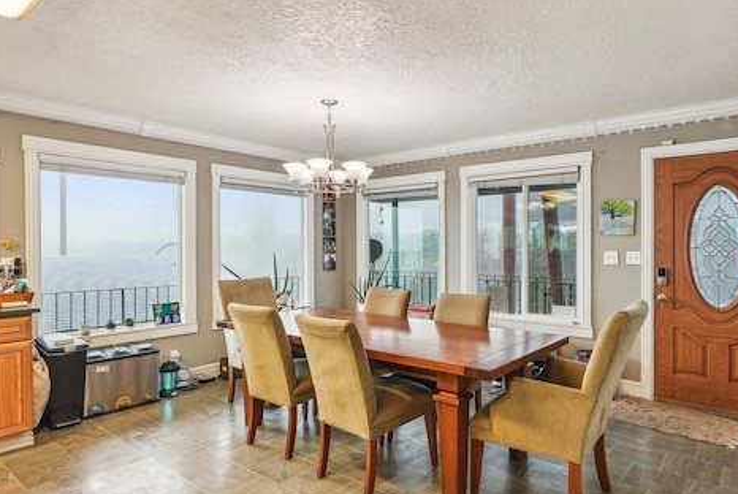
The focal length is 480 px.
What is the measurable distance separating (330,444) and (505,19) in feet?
8.58

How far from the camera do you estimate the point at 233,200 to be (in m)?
5.30

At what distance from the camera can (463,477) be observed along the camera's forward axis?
2342 mm

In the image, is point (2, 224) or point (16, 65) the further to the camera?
point (2, 224)

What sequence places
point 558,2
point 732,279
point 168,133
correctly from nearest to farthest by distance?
point 558,2 < point 732,279 < point 168,133

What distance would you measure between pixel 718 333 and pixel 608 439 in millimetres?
1376

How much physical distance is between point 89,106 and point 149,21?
1881 millimetres

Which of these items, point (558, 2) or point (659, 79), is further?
point (659, 79)

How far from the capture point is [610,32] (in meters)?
2.47

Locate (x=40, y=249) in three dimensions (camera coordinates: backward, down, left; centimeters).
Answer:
(-398, 2, 258)

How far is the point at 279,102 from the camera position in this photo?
147 inches

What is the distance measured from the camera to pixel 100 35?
2.67 meters

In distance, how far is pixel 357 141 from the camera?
5128 millimetres

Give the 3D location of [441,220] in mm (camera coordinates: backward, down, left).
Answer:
(-5357, -290, -821)

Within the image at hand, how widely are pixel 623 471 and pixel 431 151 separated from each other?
3632mm

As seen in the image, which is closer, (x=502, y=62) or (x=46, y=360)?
(x=502, y=62)

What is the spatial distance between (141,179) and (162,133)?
47 cm

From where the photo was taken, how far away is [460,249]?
5.23 m

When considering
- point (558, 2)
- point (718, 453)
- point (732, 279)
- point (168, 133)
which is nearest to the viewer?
point (558, 2)

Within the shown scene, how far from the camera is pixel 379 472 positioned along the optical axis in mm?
2799

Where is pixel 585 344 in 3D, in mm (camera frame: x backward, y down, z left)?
(-4356, 913, -2031)

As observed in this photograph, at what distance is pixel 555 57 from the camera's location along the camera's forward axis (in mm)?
2824

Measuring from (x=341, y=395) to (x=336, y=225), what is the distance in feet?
12.7
